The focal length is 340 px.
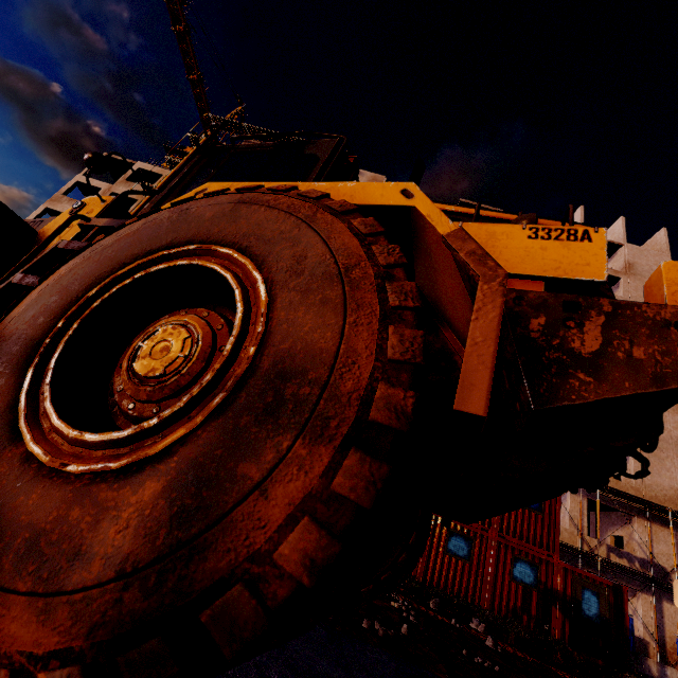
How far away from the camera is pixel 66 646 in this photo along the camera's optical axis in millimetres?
723

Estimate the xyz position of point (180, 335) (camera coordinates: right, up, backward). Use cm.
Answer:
(-60, 1, -128)

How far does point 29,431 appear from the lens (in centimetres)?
107

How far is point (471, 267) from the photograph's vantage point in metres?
1.25

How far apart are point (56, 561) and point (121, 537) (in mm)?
166

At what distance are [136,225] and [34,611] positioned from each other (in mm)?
1492

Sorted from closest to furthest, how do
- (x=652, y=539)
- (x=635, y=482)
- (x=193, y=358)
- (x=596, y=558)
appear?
(x=193, y=358) < (x=596, y=558) < (x=652, y=539) < (x=635, y=482)

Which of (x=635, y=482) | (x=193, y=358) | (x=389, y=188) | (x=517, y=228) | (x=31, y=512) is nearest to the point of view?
(x=31, y=512)

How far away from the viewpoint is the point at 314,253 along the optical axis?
1.21 meters

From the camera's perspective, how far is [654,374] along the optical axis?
1.24 m

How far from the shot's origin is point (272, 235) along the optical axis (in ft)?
4.35

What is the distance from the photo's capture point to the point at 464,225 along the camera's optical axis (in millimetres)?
2225

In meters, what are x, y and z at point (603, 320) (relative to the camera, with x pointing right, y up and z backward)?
(1.09, 0.08, -1.40)

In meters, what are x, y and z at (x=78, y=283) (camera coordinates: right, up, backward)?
(-1.12, 0.24, -1.46)

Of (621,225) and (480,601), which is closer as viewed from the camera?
(480,601)

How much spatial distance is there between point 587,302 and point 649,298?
608mm

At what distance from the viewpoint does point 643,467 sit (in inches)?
81.7

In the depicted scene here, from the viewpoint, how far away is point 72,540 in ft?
2.70

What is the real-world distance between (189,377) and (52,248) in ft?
6.99

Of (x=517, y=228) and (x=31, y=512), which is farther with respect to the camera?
(x=517, y=228)

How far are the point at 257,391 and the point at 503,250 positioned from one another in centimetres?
176

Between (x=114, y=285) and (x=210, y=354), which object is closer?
(x=210, y=354)

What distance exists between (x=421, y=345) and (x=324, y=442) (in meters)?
0.38
